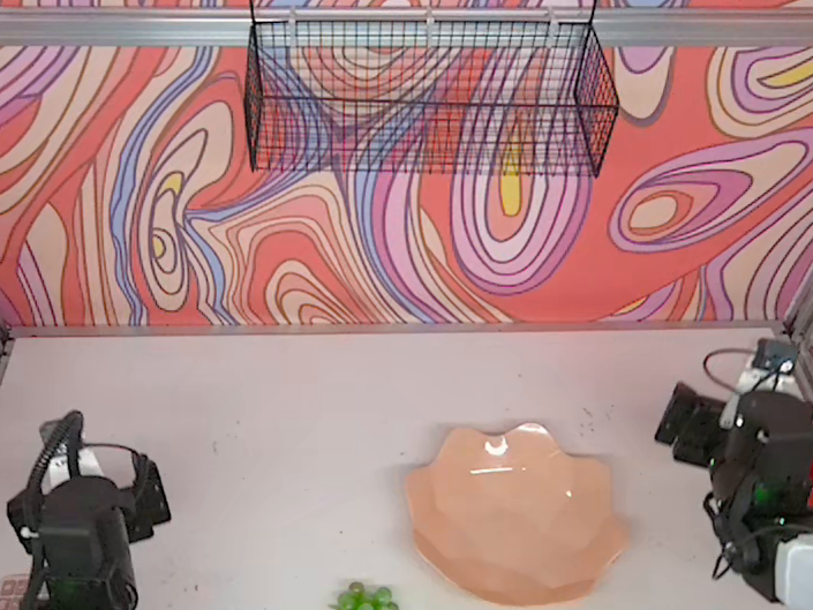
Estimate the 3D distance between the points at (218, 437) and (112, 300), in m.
0.29
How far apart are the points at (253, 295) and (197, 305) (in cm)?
8.4
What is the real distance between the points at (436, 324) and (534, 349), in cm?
15.2
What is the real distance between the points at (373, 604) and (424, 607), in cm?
7.8
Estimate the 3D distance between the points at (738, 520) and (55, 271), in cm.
94.2
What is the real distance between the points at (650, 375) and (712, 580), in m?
0.59
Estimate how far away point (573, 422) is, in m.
1.14
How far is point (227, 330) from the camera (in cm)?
127.7
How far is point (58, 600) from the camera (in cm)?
68.3
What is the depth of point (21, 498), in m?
0.79
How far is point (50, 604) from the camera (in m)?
0.69
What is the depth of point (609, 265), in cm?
120.7
